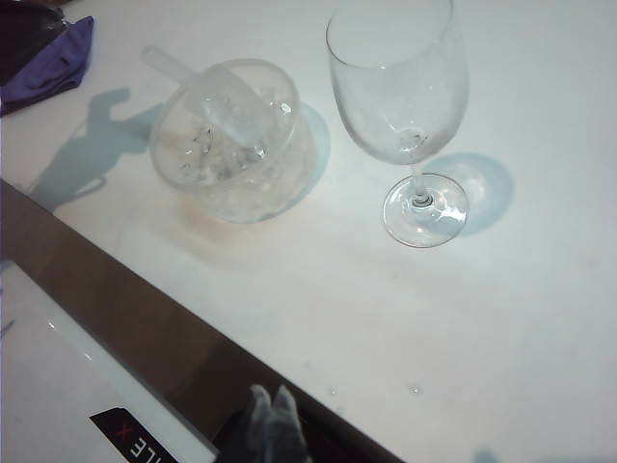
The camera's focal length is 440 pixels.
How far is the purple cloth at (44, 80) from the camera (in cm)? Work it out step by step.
Physical size ≈ 16.4 cm
Opposite edges: (12, 111), (90, 39)
Size in the image = √((90 − 12)² + (111 − 39)²) = 106 px
Distance = focal length × physical size ÷ size in the image = 440 × 16.4 ÷ 106 = 68.1 cm
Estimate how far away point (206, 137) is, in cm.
47.3
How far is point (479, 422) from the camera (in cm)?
30.5
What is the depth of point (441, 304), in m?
0.348
